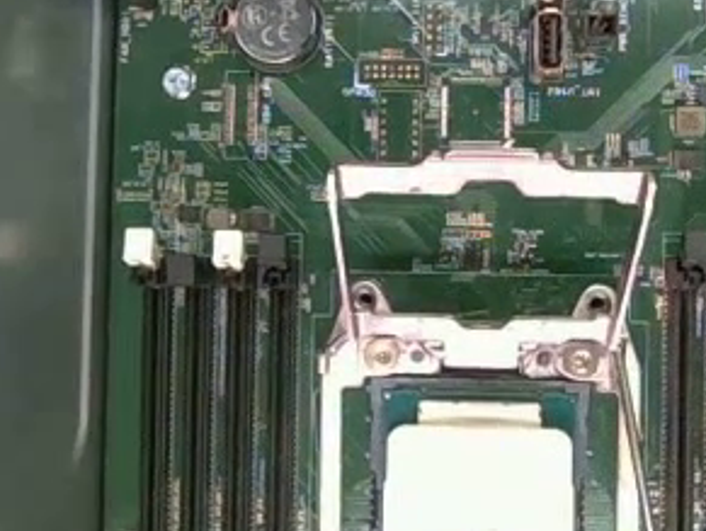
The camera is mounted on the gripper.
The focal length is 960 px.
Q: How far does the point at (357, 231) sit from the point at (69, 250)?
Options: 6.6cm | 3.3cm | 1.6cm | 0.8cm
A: 6.6cm
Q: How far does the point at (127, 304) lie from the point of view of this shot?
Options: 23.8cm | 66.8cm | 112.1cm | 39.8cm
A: 23.8cm
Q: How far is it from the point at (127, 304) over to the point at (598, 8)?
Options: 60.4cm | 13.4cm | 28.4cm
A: 13.4cm
